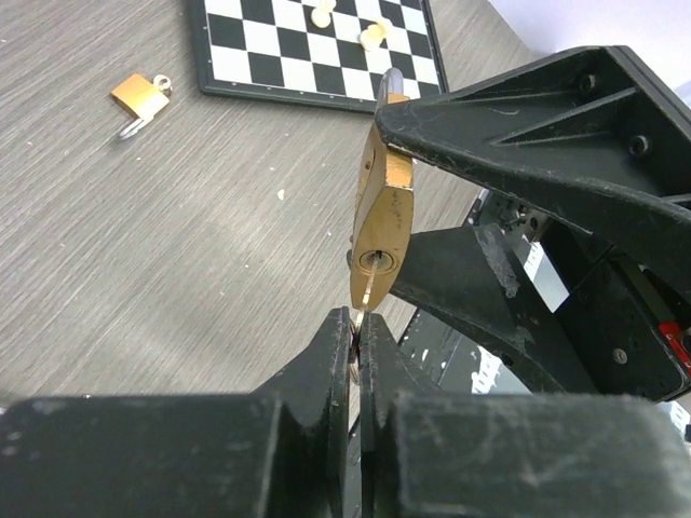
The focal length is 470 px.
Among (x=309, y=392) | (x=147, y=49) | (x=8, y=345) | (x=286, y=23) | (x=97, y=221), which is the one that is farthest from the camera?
(x=286, y=23)

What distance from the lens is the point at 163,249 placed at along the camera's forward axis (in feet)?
1.324

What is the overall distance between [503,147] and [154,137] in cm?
36.5

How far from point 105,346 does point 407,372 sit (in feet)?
1.121

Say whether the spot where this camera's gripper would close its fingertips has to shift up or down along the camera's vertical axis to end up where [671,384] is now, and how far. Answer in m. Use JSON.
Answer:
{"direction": "down", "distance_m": 0.023}

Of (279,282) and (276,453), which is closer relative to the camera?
(276,453)

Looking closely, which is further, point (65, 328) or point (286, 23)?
point (286, 23)

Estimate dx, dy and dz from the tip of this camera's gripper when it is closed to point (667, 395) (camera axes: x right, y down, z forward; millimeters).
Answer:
(106, 27, 1)

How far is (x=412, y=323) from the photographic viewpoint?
509 mm

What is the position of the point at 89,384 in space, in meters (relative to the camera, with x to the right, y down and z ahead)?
(-0.193, 0.095, 0.355)

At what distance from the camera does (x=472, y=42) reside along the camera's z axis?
67.8 cm

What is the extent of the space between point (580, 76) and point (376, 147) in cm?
7.3

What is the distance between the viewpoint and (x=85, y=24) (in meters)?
0.417

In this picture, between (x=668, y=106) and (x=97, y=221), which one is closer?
(x=668, y=106)

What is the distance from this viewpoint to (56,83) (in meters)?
0.394

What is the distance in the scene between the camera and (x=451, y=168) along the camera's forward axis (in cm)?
14.0

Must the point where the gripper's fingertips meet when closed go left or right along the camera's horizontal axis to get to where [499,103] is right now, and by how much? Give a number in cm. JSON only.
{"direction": "right", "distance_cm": 4.9}

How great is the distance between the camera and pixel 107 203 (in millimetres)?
391

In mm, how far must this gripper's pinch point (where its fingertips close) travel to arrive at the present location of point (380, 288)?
24

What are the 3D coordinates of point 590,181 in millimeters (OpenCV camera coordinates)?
(66, -21, 124)

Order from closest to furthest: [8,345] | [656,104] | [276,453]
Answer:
[276,453] → [656,104] → [8,345]

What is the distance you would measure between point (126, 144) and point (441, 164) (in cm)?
35.3

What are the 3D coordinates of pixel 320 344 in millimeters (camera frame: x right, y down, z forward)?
(-6, 20, 109)

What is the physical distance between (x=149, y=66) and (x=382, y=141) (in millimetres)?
375

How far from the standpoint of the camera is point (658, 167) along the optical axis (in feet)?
0.439

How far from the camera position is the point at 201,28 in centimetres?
44.7

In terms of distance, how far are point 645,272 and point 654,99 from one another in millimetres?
63
